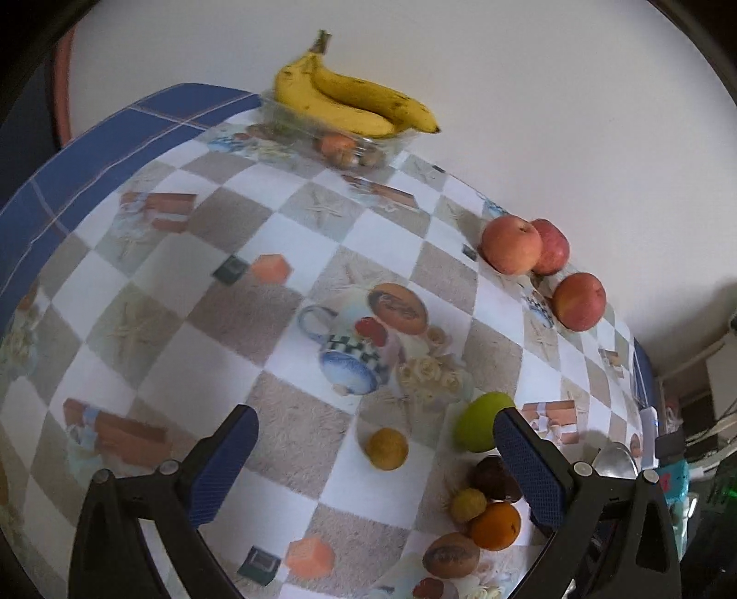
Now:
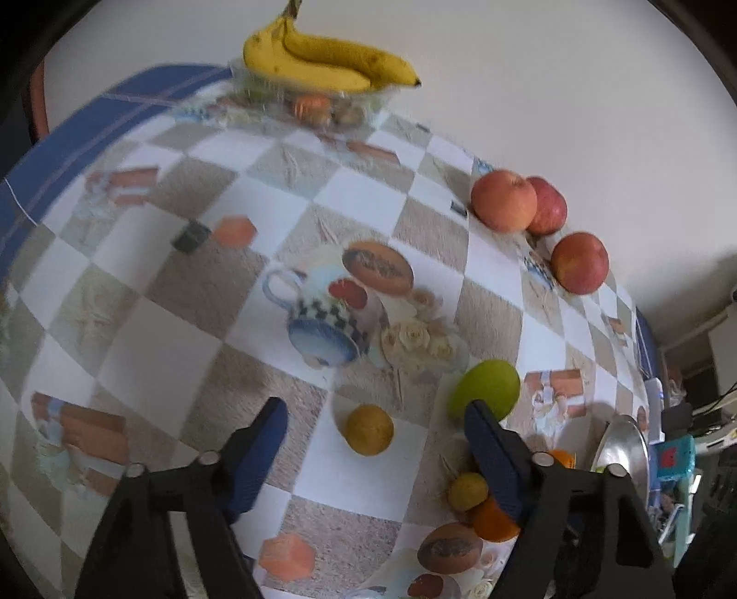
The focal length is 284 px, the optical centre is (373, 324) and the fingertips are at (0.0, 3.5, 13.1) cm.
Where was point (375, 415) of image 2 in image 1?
[393, 437]
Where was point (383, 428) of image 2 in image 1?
[399, 448]
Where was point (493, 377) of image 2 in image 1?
[494, 406]
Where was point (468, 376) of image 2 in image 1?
[472, 406]
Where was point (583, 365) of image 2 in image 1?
[578, 396]
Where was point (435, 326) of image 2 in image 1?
[445, 362]
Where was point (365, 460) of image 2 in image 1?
[383, 475]
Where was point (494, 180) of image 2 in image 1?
[503, 226]
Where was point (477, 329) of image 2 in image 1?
[481, 365]
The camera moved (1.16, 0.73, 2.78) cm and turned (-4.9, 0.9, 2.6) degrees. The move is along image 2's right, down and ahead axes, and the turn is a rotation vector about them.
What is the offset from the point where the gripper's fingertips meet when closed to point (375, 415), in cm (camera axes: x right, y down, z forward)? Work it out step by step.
Same point in image 1: (393, 437)
Lens distortion: too large to triangulate
Depth ≈ 13.7 cm
Right of the camera ≈ 0.1 cm
Down from the camera ≈ 4.6 cm
From the fingertips = (right, down, depth) − fingertips = (0.1, 4.6, 13.7) − (0.0, 3.5, 13.1) = (0.1, 1.1, 0.6) cm
Would the fingertips close on that exact spot? maybe
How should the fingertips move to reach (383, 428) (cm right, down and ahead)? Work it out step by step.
Same point in image 1: (399, 448)
Lens distortion: too large to triangulate
Depth ≈ 13.5 cm
Right of the camera ≈ 0.5 cm
Down from the camera ≈ 5.2 cm
From the fingertips = (right, down, depth) − fingertips = (0.5, 5.2, 13.5) − (0.0, 3.5, 13.1) = (0.5, 1.7, 0.4) cm
Would the fingertips close on that exact spot? maybe
